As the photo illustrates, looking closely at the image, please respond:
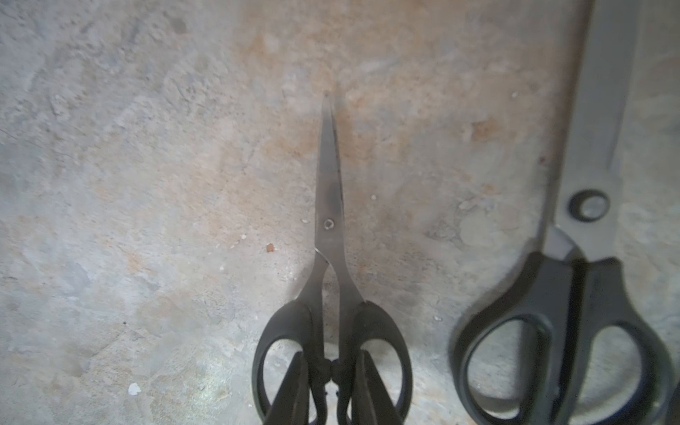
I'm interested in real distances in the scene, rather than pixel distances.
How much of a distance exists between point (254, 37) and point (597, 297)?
5.77 inches

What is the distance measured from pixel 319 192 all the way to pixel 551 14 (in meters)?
0.088

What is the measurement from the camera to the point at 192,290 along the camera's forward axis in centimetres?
11.5

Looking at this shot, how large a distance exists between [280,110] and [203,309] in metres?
0.094

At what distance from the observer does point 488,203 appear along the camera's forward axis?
0.087 meters

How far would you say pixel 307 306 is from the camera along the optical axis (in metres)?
0.099

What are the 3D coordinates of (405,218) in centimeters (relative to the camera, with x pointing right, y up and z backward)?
(2.9, 0.2, -9.2)

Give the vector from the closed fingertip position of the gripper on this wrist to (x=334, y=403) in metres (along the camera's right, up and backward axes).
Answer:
(0.002, -0.025, -0.012)

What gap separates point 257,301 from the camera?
0.111 meters

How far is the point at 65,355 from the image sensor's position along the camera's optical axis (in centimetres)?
13.9

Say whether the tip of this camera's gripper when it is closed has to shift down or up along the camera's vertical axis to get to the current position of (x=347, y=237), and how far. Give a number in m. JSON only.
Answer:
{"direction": "up", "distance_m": 0.045}

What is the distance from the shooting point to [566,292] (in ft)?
0.274

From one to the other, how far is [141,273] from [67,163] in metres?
0.056

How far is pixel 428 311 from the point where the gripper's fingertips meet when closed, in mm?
44

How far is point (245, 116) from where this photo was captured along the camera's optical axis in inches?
3.64

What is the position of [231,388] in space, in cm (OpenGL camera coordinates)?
(-5.2, -8.1, -12.6)

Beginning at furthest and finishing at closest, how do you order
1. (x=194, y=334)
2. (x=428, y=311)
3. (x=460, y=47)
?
(x=194, y=334)
(x=428, y=311)
(x=460, y=47)

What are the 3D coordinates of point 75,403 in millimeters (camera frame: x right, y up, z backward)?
(-158, -103, -147)

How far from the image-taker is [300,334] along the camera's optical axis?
8.8 centimetres

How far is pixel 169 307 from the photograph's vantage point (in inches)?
4.70

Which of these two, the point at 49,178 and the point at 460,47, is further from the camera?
the point at 49,178

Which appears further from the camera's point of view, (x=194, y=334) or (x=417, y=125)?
(x=194, y=334)

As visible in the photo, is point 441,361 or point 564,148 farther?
point 441,361

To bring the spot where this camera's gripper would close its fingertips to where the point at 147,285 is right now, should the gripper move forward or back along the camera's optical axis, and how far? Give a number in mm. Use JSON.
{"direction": "forward", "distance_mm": 23}

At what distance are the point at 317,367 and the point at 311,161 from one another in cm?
6.9

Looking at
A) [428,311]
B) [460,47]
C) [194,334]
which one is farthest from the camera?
[194,334]

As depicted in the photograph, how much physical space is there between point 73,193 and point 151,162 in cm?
4.6
